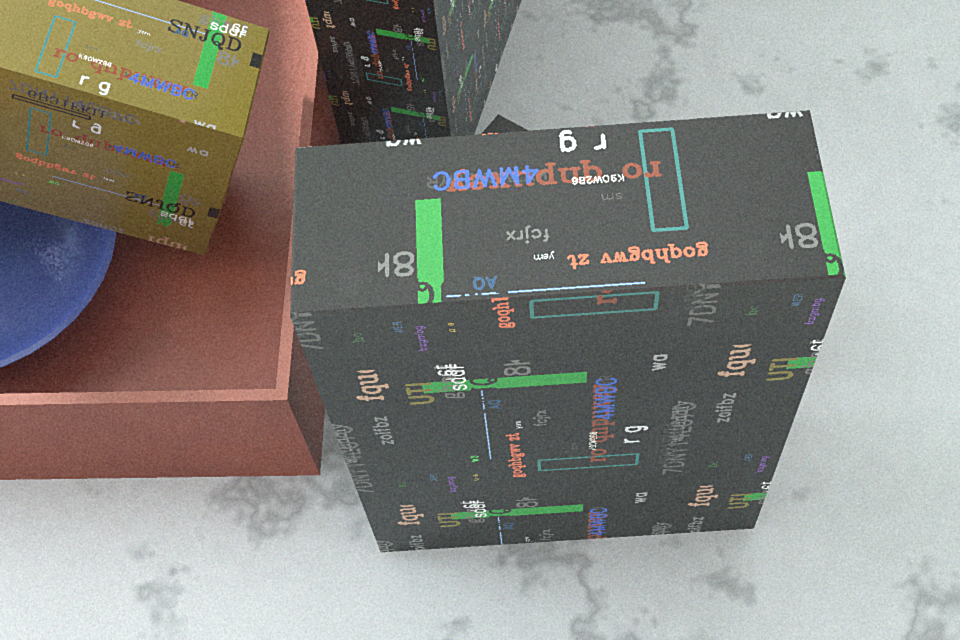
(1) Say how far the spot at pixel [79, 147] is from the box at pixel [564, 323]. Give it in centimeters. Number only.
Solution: 25.8
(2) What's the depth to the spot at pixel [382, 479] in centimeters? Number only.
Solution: 46.6
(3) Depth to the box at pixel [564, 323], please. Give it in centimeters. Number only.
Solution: 37.1
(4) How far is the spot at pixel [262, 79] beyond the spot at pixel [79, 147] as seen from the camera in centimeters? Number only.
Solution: 12.7
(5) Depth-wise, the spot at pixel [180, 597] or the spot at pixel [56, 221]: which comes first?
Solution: spot at pixel [180, 597]
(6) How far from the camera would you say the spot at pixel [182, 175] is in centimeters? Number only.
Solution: 54.1
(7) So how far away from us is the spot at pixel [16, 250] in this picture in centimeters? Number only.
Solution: 61.1
